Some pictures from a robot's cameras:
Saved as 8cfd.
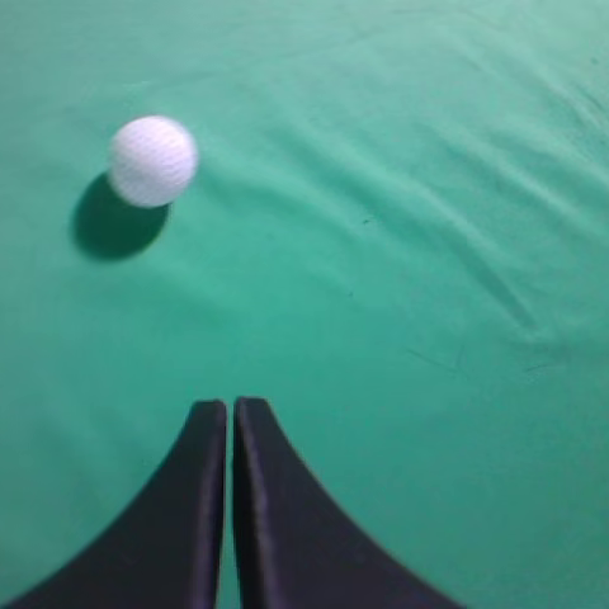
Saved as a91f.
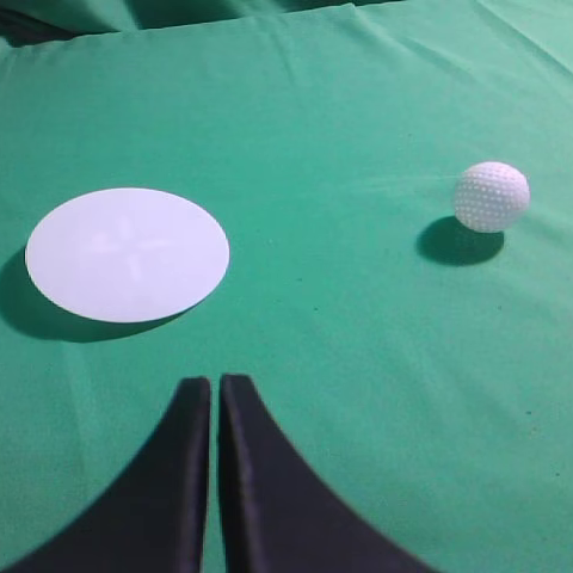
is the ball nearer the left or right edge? right
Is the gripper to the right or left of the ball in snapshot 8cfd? right
